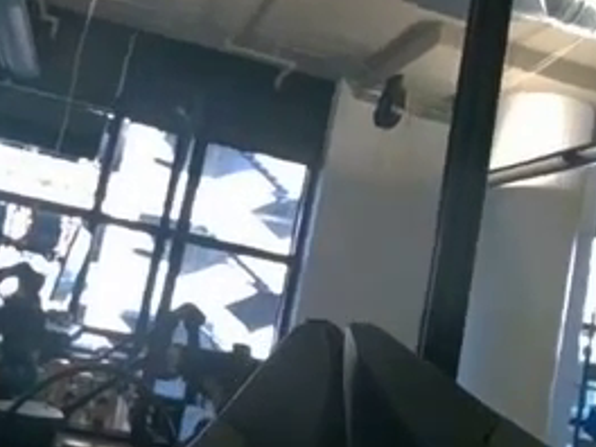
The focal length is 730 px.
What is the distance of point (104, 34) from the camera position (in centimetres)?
486.7

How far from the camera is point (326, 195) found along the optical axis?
493.2 cm

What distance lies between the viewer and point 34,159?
4.64 metres

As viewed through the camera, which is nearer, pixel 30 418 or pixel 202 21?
pixel 30 418

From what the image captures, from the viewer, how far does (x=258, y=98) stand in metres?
5.01

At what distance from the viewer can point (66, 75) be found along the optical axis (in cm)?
477.1

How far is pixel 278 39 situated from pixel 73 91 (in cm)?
139.3

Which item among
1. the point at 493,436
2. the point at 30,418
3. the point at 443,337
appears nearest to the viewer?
the point at 493,436

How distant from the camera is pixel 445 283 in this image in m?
0.74

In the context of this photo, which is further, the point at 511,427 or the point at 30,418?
the point at 30,418

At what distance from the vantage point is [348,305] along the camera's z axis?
482.1 cm

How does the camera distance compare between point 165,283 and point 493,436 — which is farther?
point 165,283

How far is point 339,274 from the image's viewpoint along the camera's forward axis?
15.920 ft

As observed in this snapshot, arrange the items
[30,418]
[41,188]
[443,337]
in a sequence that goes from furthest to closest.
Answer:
[41,188] > [443,337] > [30,418]

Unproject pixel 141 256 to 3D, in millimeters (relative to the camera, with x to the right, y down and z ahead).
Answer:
(-1017, 210, 4695)

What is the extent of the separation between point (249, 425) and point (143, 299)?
15.438 feet

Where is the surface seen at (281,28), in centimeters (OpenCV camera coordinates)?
(-11.1, -121.9, 454.9)

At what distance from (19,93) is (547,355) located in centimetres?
382.8

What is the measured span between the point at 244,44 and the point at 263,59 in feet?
0.94

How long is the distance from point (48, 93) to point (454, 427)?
501.4cm

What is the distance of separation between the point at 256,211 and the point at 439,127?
1430mm

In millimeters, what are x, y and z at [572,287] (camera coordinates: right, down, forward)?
(1809, 424, 4883)

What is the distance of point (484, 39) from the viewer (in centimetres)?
77.2
